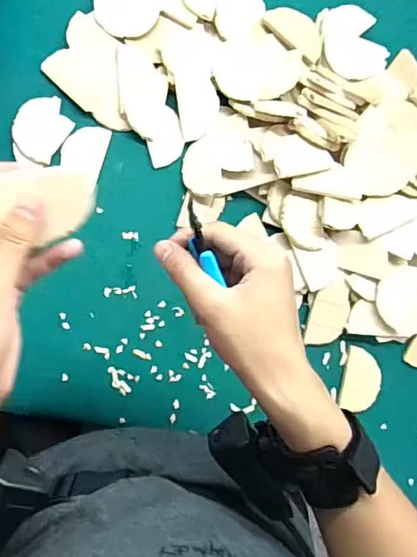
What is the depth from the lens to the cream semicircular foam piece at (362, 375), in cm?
52.4
